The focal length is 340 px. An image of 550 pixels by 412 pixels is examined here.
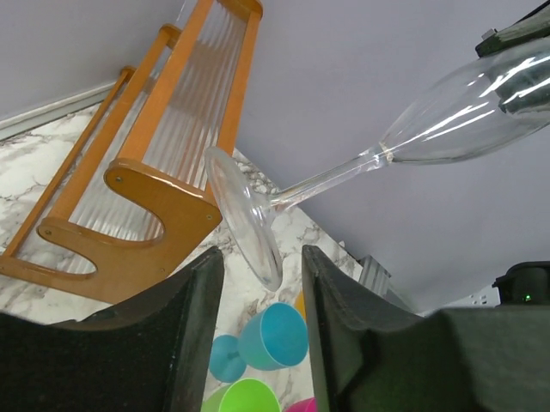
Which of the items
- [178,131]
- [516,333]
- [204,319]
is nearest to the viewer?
[516,333]

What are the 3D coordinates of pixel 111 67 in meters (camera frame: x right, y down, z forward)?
(-0.344, -0.295, 0.687)

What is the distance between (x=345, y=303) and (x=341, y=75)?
2.316 ft

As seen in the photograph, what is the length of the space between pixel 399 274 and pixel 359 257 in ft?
0.386

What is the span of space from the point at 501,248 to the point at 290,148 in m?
0.550

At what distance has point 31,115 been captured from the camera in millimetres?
578

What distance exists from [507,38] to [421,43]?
19.04 inches

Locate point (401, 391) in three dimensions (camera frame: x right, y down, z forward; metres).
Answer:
(0.015, 0.021, 0.040)

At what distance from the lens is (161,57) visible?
0.667m

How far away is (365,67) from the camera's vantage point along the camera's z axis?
68.1 centimetres

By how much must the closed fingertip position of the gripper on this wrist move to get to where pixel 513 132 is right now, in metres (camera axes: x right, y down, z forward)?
(0.145, -0.064, 0.046)

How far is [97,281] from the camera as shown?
44.0 cm

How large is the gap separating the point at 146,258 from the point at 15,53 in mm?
382

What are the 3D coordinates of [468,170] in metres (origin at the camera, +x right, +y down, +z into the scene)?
(0.401, -0.085, 0.703)

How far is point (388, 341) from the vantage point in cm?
4.2

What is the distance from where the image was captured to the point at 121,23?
619 mm

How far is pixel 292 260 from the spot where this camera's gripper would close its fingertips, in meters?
0.626

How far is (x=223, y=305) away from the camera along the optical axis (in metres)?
0.608

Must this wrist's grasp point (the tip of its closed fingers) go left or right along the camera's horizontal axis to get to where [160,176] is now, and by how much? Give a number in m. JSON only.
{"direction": "left", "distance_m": 0.093}

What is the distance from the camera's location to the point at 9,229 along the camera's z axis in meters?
0.473

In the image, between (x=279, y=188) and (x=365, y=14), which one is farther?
(x=279, y=188)

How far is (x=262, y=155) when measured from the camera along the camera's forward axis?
0.885 m

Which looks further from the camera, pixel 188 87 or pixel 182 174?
pixel 188 87

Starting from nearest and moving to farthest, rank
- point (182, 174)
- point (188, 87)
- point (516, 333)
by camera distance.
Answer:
point (516, 333) < point (182, 174) < point (188, 87)

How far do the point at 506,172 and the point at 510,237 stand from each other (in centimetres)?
16.6

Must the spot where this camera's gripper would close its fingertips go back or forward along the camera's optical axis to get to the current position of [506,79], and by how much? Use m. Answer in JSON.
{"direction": "forward", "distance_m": 0.042}

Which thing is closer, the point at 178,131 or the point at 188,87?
the point at 178,131
